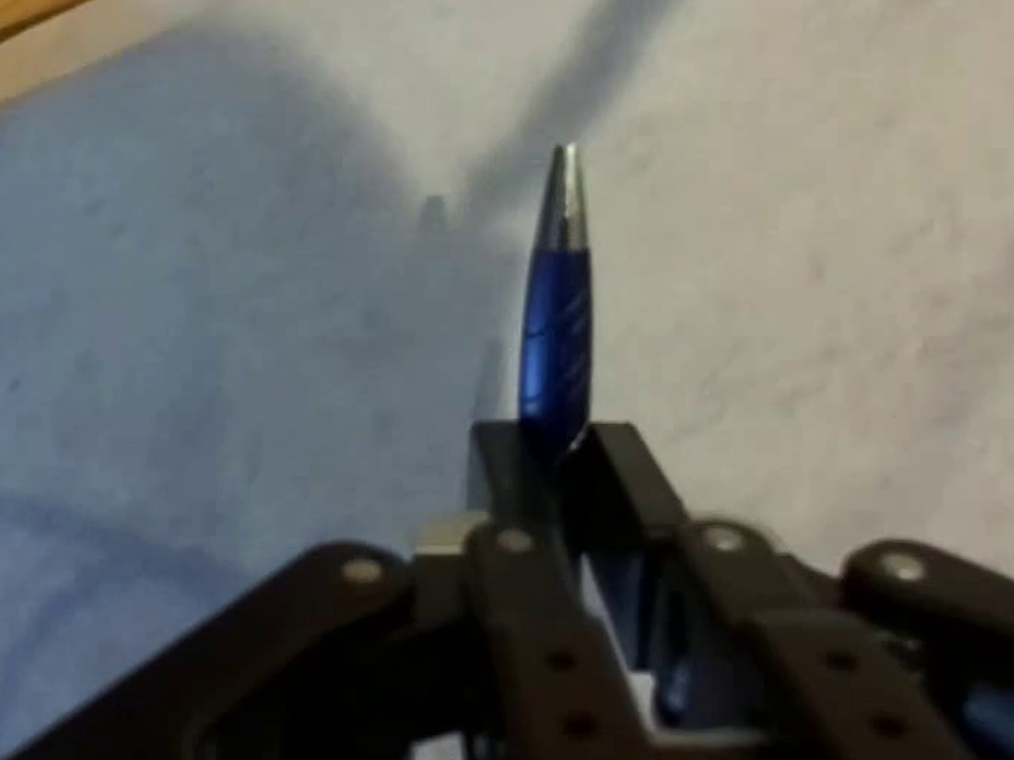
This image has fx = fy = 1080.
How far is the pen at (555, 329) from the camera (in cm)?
17.3
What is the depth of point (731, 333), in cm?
23.2
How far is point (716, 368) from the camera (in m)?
0.236
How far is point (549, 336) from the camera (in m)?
0.171
